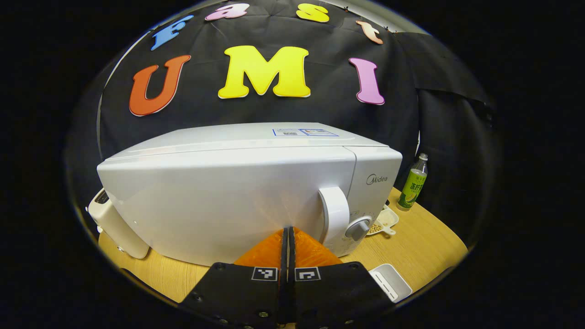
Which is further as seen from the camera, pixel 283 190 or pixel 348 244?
pixel 348 244

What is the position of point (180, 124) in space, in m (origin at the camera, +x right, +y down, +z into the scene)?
(-0.398, -0.173, 0.395)

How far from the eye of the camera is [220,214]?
0.109 metres

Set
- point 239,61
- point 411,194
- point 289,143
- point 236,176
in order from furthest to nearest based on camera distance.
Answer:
point 239,61, point 411,194, point 289,143, point 236,176

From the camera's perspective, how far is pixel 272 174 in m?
0.104

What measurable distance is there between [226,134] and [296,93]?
0.426 meters

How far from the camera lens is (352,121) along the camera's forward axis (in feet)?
1.839

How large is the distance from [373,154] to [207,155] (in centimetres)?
14.0

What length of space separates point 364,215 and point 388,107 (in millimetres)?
696

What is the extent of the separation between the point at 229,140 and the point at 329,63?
61.7 cm

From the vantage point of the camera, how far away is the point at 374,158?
0.118 m

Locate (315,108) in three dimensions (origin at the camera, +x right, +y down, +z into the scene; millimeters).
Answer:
(96, -261, 525)

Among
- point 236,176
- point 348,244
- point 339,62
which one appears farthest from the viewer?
point 339,62

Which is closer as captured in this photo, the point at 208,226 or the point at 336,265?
the point at 336,265

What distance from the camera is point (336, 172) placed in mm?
114

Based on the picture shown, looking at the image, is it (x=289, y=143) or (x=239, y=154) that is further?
(x=289, y=143)

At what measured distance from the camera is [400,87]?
0.516 meters

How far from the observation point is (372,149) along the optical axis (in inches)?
5.17

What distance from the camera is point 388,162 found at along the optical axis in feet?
0.404

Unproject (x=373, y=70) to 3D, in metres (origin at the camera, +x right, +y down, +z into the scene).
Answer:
(0.403, -0.536, 0.474)

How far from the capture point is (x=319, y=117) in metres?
0.541

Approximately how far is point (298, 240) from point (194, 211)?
94mm

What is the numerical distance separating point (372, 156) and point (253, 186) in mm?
106
